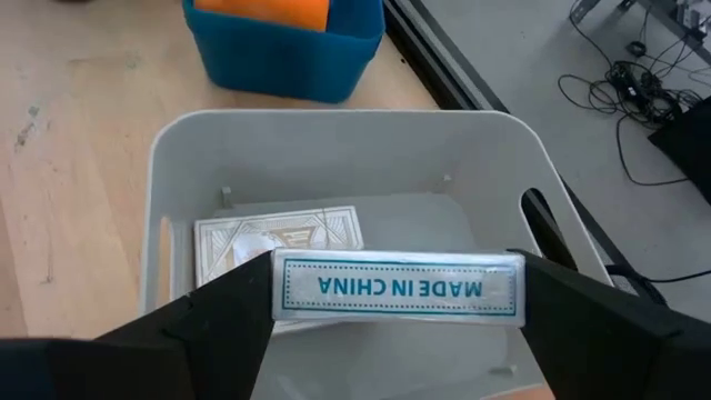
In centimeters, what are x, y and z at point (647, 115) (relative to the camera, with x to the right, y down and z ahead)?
(153.0, -46.5, 188.9)

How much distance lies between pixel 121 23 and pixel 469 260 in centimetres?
31.1

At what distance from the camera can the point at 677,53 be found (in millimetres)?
2223

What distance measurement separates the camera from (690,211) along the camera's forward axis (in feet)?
5.30

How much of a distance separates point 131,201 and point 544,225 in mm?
247

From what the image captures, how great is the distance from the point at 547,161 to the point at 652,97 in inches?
93.60

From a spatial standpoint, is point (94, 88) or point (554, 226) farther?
point (94, 88)

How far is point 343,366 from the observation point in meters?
0.20

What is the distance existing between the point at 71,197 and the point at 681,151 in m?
2.34

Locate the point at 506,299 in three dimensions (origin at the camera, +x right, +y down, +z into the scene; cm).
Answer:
(3.9, 2.5, 9.5)

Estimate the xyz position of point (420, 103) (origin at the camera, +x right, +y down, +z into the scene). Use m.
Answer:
(0.054, -0.085, 0.310)

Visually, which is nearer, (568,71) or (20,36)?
(20,36)

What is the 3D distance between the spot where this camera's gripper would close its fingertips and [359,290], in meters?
0.02

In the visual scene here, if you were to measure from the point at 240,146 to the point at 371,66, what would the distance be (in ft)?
0.59

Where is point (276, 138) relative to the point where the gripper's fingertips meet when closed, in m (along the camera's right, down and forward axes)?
(-0.051, -0.050, 0.069)

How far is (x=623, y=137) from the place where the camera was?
1.76 m

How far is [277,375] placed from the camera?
188 mm

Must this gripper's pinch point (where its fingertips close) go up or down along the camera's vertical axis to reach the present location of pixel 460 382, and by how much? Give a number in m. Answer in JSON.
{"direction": "down", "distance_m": 0.085}

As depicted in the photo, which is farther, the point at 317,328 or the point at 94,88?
the point at 94,88

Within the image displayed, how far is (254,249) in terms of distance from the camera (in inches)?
7.74

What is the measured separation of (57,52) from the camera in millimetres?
245

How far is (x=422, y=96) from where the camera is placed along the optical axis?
1.031ft

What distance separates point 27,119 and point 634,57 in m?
2.86

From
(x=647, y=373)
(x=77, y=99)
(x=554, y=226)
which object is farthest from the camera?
(x=77, y=99)

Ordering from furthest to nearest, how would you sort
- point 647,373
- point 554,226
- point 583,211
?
point 583,211, point 554,226, point 647,373

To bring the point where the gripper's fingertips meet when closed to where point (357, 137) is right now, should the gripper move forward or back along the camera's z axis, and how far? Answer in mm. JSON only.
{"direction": "forward", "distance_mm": 82}

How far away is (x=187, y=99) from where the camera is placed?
254mm
